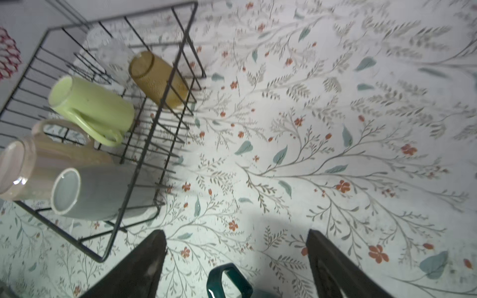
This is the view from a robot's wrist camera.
**With pixel columns counted from the left edge, is the yellow-green mug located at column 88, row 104's column minus the centre column negative or positive?
(1) negative
(2) positive**
(1) negative

**Turning the picture 90 degrees clockwise into portrait, which half would hold the amber tumbler, the top or bottom?
(1) top
(2) bottom**
(1) top

